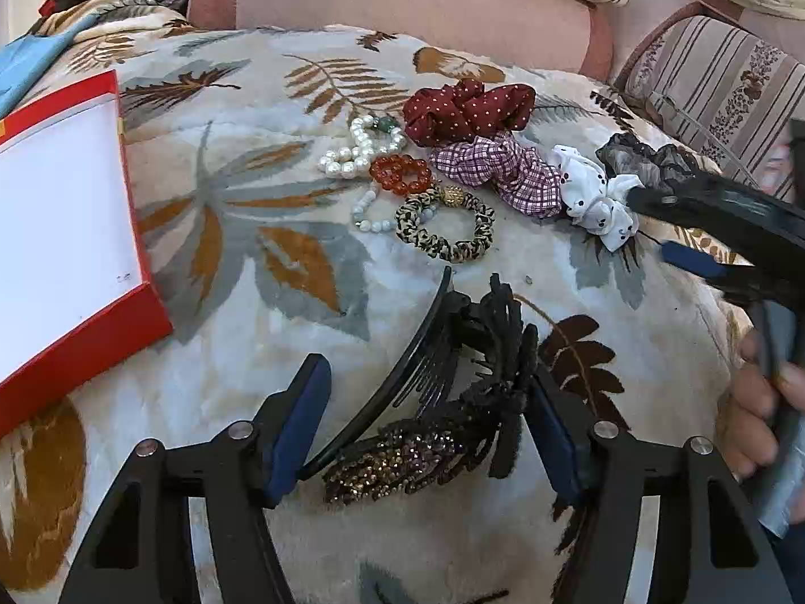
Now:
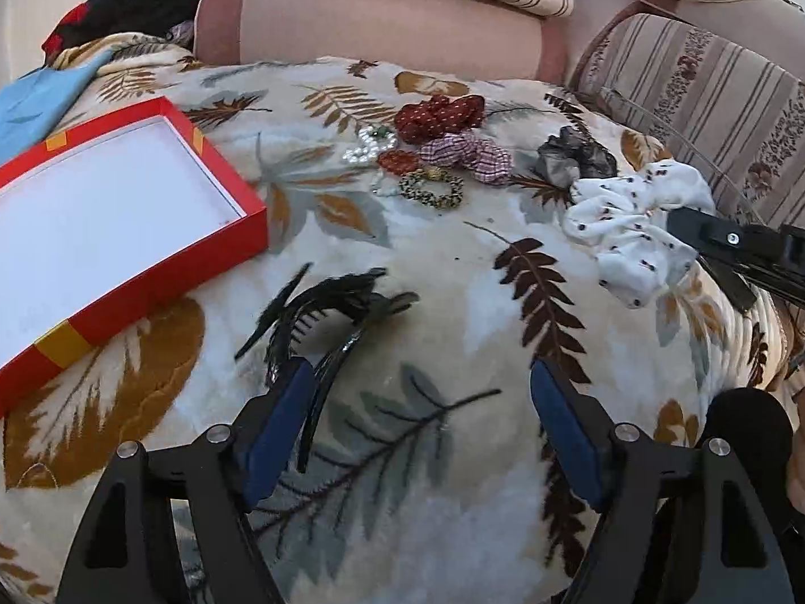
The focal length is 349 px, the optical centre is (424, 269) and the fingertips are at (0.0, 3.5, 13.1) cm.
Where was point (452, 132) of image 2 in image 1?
[486, 136]
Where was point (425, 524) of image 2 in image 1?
out of view
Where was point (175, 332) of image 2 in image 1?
[57, 456]
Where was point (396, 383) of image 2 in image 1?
[354, 591]
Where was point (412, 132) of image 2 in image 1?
[426, 130]
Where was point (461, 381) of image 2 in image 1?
[452, 586]
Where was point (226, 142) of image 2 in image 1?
[168, 133]
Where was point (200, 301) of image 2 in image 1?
[82, 415]
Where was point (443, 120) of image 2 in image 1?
[474, 116]
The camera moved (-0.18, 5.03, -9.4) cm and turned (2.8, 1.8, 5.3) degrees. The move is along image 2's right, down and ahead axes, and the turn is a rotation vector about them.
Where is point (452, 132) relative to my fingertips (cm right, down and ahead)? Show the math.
Match in image 1: (486, 136)
Lens distortion: too large to triangulate
Depth ≈ 30.5 cm
Right of the camera ≈ 2.6 cm
Down from the camera ≈ -12.7 cm
From the fingertips = (right, down, depth) − fingertips = (2.6, -12.7, 30.5) − (0.0, 3.5, 13.1) = (2.6, -16.2, 17.4) cm
Is that point where the fingertips would close? no
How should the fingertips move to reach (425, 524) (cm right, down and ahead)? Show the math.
Match in image 1: out of view, so can't triangulate
Depth ≈ 11.9 cm
Right of the camera ≈ 0.0 cm
Down from the camera ≈ 10.8 cm
From the fingertips = (right, down, depth) − fingertips = (0.0, 10.8, 11.9) − (0.0, 3.5, 13.1) = (0.0, 7.3, -1.2) cm
Is that point where the fingertips would close? no
